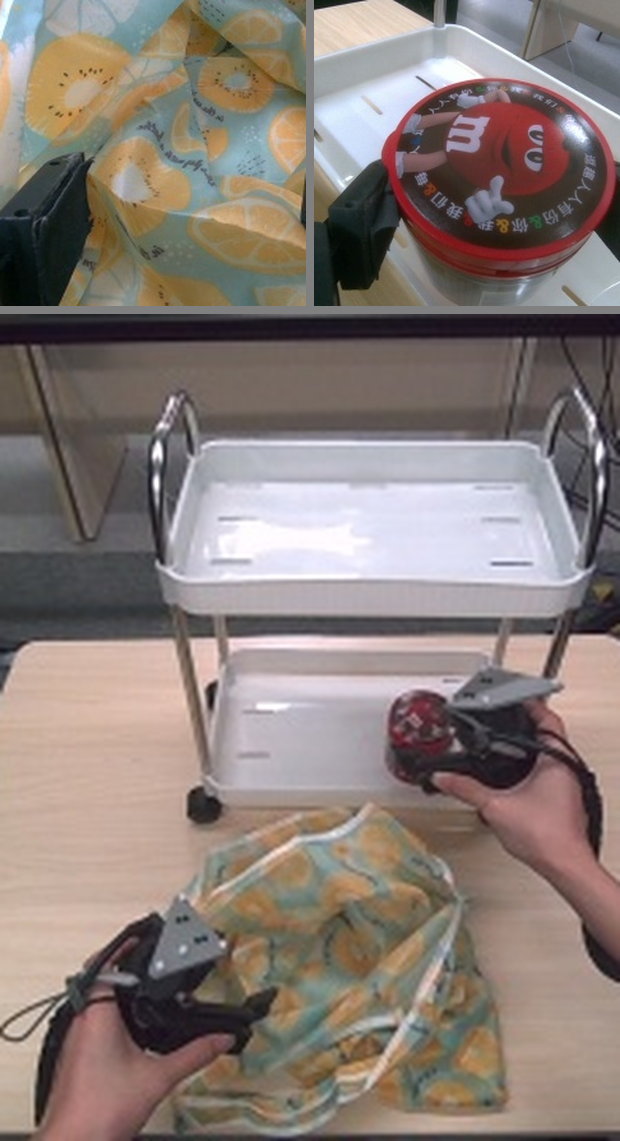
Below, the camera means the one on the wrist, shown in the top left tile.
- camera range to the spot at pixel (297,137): 16.8 centimetres
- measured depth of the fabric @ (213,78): 18.5 centimetres
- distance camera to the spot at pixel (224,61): 18.5 centimetres
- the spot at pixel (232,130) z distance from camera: 17.3 centimetres
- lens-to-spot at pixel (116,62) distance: 13.6 centimetres
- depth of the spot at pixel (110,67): 13.4 centimetres
